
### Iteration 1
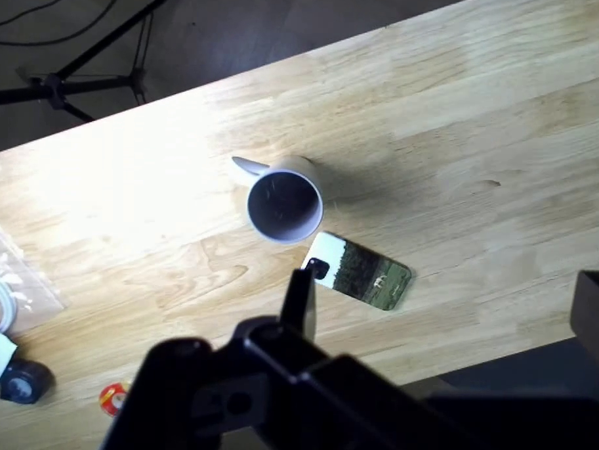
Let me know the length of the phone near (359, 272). approximately 150mm
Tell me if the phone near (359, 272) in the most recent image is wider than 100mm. no

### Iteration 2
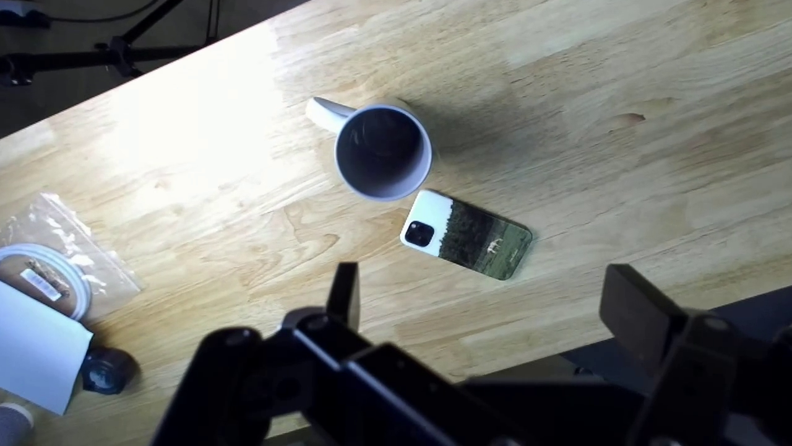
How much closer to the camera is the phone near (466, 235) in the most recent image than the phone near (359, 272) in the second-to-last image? 140mm
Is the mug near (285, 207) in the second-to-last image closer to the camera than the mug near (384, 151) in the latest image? no
